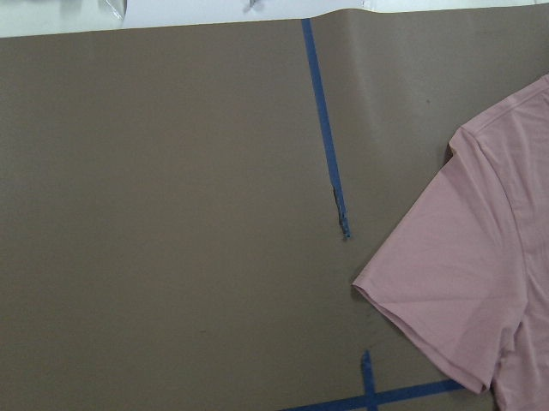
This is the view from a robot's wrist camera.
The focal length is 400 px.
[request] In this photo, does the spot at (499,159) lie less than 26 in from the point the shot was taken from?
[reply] Yes.
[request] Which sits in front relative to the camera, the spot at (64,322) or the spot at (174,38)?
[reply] The spot at (64,322).
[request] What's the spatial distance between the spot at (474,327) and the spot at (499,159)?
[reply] Around 7.2 in.
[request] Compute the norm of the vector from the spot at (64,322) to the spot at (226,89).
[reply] Around 10.7 in.
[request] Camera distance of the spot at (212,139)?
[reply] Around 16.0 in.
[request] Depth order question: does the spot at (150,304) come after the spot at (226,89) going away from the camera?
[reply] No.
